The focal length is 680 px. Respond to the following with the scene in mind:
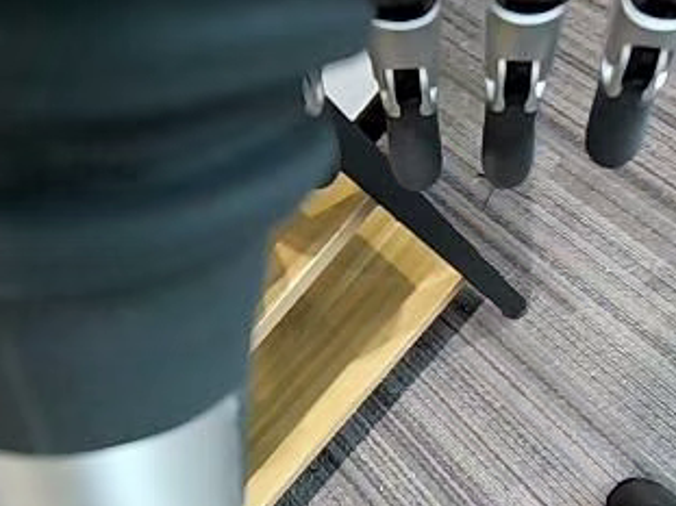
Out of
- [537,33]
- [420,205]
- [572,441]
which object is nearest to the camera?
[537,33]

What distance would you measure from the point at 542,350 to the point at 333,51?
0.63 metres

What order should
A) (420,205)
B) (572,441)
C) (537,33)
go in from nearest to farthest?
(537,33), (420,205), (572,441)

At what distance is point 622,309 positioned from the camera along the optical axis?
62.5cm

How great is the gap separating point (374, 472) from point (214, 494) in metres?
0.65

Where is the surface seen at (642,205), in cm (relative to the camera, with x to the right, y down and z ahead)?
(29.6, -4.6, 65.0)

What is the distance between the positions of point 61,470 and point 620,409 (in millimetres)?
621

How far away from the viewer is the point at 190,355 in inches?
2.18

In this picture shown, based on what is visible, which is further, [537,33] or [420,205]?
[420,205]

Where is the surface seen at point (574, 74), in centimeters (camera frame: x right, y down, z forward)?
(25.3, -18.8, 72.9)

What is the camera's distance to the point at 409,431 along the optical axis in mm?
677

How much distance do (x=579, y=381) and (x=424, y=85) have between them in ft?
1.79

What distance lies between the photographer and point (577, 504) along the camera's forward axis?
58.4 centimetres

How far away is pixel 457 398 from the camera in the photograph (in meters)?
0.67

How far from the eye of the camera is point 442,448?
25.79 inches

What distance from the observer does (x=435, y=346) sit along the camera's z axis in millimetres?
695

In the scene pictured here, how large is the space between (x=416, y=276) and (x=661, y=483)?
11.00 inches

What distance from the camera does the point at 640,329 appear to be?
61.3 cm

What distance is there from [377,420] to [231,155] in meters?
0.67

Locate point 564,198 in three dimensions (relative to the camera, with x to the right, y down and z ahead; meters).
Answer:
(0.232, -0.055, 0.688)

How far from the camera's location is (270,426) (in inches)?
24.20

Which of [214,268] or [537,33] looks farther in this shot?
[537,33]

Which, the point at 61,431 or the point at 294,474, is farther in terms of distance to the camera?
the point at 294,474
